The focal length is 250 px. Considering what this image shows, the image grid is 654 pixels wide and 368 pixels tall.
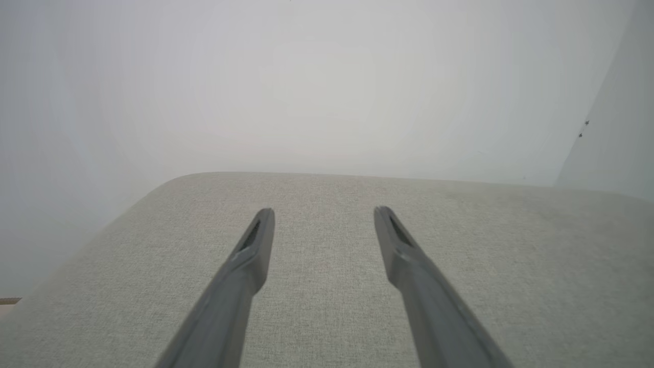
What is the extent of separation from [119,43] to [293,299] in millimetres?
643

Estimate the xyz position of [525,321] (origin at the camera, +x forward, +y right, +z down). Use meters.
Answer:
(0.237, 0.197, 0.144)

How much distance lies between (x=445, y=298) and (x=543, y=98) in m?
0.798

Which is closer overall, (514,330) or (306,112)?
(514,330)

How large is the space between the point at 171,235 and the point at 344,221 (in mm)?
244

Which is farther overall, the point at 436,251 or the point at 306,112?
the point at 306,112

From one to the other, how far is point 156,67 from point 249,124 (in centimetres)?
23.3

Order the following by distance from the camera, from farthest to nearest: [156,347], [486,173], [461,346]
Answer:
[486,173], [156,347], [461,346]

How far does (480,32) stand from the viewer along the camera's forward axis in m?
0.542

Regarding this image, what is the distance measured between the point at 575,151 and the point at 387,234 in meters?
0.926

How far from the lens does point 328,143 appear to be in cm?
65.7

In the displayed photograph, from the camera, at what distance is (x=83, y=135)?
0.617 meters

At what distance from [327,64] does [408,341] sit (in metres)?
0.531

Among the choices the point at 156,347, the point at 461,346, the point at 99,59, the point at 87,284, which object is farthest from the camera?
the point at 99,59

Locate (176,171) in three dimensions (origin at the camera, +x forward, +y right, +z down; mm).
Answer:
(679, -406, -10)

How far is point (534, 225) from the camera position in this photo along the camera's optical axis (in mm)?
369

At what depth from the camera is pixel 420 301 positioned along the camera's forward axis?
6.6 centimetres

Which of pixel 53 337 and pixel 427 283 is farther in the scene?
pixel 53 337

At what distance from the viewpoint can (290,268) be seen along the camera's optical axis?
0.288 m

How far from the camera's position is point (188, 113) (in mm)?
609

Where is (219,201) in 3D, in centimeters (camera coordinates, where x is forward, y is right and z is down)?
(42.7, -17.9, 4.4)

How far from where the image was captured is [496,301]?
0.835 ft

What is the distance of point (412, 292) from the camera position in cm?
7.1
